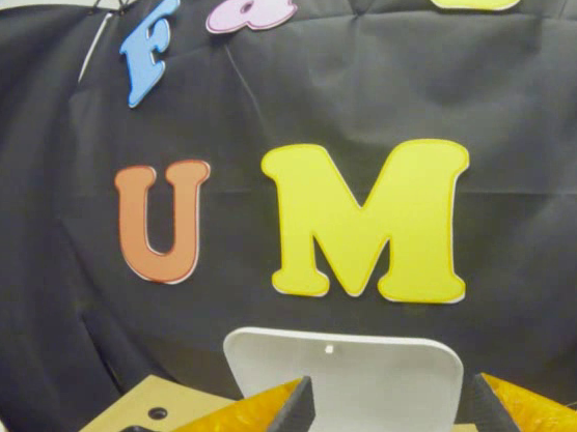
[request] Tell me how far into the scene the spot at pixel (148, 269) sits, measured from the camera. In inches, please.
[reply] About 28.8 inches.
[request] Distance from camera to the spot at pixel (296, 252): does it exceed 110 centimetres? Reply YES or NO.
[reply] NO.
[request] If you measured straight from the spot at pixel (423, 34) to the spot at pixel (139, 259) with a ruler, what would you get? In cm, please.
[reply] About 79.7 centimetres apart.
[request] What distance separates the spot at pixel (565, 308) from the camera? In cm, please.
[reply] Estimated at 36.3 centimetres.
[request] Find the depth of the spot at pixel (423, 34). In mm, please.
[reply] It's 463 millimetres away.
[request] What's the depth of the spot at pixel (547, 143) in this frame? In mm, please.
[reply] Looks like 377 millimetres.
